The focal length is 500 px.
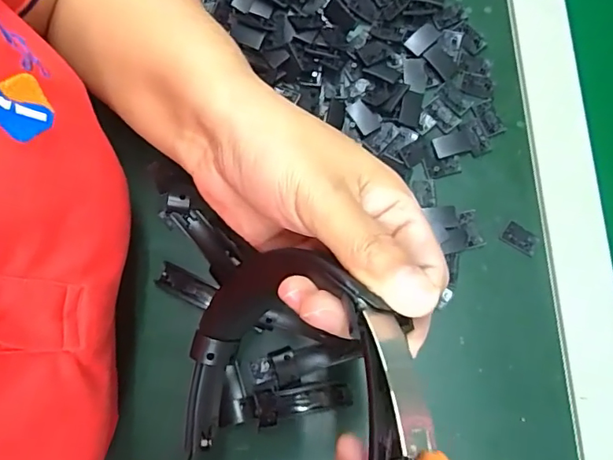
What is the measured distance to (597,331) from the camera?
13.20 inches

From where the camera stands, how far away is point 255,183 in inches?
7.69

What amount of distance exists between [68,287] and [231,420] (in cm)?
14.2

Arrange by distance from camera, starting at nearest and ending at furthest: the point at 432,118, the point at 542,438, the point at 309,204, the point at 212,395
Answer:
1. the point at 309,204
2. the point at 212,395
3. the point at 542,438
4. the point at 432,118

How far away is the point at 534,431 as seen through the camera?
322 millimetres

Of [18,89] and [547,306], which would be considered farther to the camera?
[547,306]

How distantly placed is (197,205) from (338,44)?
155 millimetres

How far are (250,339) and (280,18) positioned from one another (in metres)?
0.230

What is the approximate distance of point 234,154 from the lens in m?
0.200

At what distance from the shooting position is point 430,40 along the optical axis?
370 mm

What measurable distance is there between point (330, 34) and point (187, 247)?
0.185 meters

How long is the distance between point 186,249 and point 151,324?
0.056m

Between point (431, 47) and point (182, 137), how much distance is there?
220 millimetres

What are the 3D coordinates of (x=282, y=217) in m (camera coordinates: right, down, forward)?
(-0.010, -0.005, 0.195)

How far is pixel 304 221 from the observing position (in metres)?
0.191

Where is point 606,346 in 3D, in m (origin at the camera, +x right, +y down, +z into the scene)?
(0.197, 0.077, 0.333)

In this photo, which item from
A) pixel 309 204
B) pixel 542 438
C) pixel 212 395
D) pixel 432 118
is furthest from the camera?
pixel 432 118

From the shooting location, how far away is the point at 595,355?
33.2 centimetres

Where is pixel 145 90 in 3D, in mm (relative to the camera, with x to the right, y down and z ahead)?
(-80, -69, 246)

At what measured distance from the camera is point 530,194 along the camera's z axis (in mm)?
353

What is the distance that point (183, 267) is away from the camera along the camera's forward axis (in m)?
0.336

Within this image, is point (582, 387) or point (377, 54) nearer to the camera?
point (582, 387)

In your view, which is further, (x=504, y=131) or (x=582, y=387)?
(x=504, y=131)
